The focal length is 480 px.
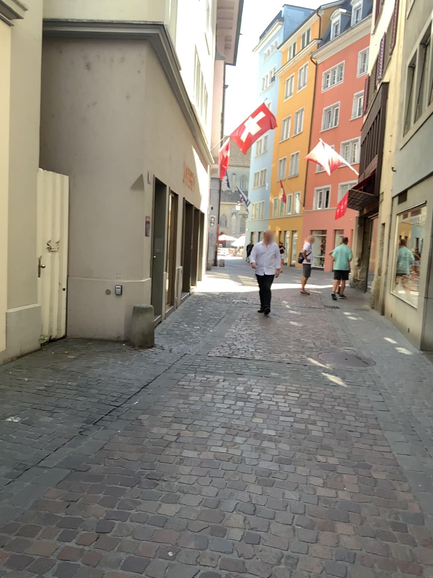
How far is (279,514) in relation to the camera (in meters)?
2.54

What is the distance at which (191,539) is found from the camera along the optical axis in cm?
228

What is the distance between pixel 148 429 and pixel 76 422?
0.56 meters

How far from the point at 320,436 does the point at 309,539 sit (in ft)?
4.41

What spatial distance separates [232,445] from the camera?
3381 mm

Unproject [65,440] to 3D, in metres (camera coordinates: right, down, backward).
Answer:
(-1.05, 1.06, -3.35)

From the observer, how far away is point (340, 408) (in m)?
4.32

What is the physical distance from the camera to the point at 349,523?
2508mm

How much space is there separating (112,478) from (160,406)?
1.32 m

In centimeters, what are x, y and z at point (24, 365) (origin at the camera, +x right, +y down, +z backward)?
(-196, 80, -492)

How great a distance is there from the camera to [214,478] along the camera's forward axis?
2869mm

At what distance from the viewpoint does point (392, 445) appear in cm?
360

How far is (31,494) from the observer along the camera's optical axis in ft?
8.65

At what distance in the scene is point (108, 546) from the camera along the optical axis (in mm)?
2207

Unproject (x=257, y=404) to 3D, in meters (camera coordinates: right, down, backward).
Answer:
(0.35, 1.04, -4.30)
